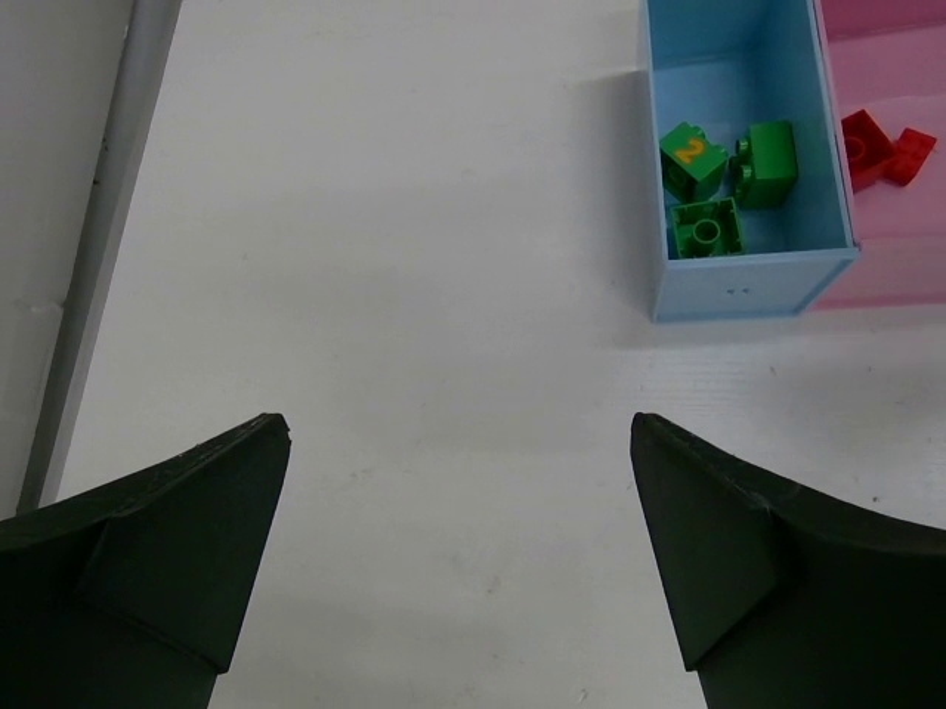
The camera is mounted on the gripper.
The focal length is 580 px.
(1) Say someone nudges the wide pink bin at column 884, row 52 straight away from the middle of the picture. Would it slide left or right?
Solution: right
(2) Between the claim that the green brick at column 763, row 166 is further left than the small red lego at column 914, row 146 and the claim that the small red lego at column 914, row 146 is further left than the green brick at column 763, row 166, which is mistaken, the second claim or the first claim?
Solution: the second claim
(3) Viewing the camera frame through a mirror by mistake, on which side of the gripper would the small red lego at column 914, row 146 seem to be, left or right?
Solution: left
